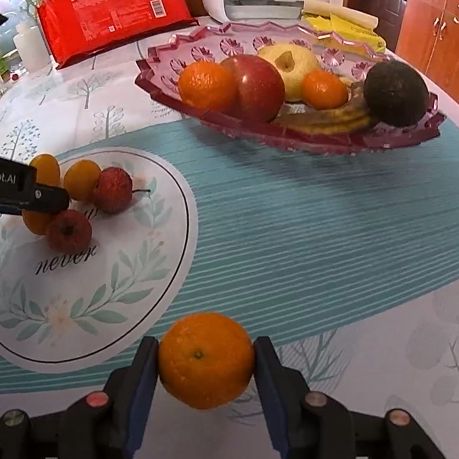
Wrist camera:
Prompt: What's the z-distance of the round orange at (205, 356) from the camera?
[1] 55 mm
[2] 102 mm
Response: 2

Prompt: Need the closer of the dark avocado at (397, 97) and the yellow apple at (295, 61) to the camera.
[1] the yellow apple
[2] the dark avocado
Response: 2

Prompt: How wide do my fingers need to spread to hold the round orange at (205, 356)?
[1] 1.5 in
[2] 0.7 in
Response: 1

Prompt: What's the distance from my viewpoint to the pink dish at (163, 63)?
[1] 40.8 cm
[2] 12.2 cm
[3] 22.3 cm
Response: 3

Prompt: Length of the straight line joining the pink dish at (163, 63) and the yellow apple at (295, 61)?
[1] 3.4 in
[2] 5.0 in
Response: 2

